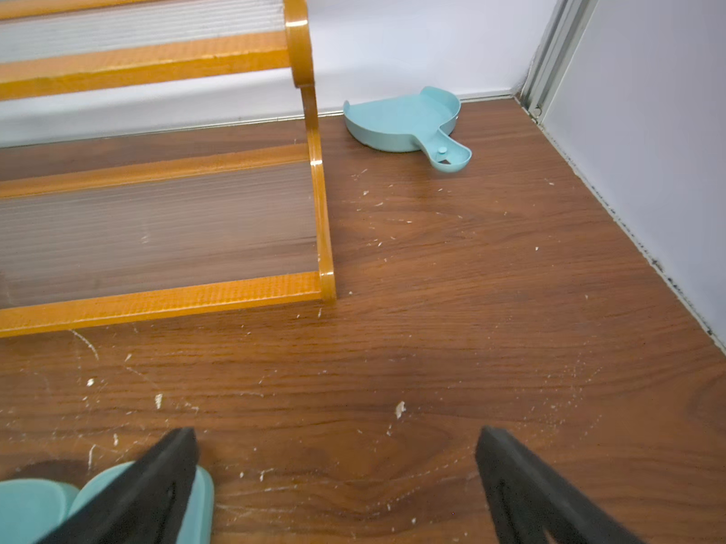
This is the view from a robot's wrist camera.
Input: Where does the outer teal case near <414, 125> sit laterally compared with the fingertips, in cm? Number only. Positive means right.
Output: +11.0
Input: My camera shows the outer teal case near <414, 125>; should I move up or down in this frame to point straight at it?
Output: up
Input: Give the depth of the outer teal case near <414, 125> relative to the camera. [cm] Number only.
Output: 37.5
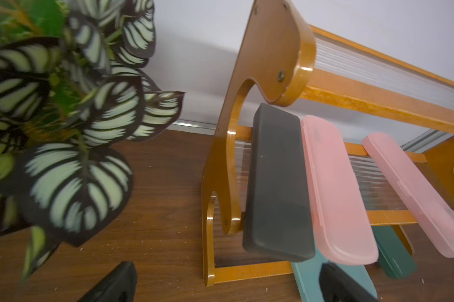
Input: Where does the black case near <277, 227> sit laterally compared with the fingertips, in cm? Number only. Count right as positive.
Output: +4.6
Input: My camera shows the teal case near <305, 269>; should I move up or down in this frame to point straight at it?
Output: down
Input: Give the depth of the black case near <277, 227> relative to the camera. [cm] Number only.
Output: 18.2
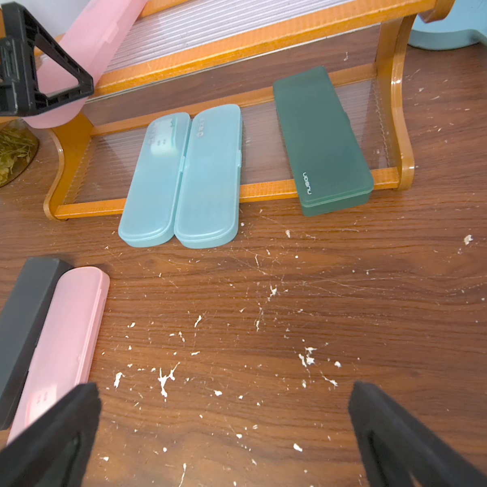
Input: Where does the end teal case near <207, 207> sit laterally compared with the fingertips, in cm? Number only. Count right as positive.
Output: -0.8
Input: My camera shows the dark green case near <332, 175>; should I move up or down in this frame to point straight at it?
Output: up
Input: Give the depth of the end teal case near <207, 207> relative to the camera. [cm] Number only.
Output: 32.6
